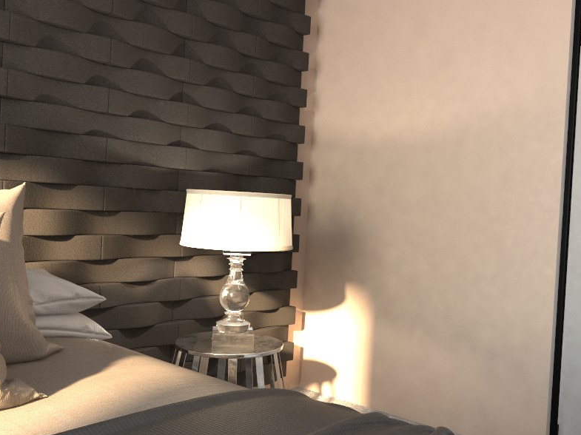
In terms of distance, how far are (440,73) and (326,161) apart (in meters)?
0.84

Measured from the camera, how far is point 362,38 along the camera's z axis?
352cm

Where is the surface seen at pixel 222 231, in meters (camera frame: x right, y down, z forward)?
(-0.26, 0.05, 2.53)

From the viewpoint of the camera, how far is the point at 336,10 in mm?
3650

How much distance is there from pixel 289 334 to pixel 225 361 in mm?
769

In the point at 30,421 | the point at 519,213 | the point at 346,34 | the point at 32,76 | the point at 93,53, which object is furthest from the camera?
the point at 346,34

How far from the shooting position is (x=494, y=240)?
2.97m

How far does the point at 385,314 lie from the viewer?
11.1ft

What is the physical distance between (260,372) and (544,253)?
4.39 feet

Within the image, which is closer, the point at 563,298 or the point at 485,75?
the point at 563,298

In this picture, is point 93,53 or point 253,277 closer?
point 93,53

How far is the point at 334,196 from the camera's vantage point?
3.64 metres

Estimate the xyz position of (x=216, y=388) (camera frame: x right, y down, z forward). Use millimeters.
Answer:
(-183, 425, 1645)

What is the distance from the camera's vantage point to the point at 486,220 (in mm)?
2995

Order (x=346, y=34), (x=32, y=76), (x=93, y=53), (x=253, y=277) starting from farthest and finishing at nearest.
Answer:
1. (x=346, y=34)
2. (x=253, y=277)
3. (x=93, y=53)
4. (x=32, y=76)

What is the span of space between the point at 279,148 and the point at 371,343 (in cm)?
114

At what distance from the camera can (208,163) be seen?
124 inches

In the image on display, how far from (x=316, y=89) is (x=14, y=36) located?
1746mm

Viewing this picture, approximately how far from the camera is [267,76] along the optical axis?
3372 millimetres

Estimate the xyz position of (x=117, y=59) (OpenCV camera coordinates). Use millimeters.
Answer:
(-700, -643, 2722)

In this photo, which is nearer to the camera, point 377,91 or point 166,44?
point 166,44

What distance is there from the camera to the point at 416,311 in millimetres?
3253

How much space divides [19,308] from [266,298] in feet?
5.88
